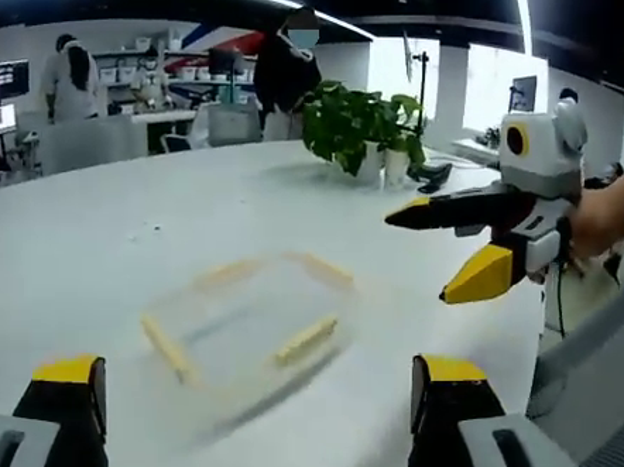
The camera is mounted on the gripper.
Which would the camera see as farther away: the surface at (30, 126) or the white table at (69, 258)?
the surface at (30, 126)
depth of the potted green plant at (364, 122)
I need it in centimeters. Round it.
about 74 cm
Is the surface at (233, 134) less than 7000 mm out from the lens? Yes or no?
yes
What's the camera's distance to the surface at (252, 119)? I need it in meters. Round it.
about 2.81 m
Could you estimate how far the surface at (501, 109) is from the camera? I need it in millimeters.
about 4406 mm
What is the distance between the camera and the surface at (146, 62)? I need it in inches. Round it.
about 172 in
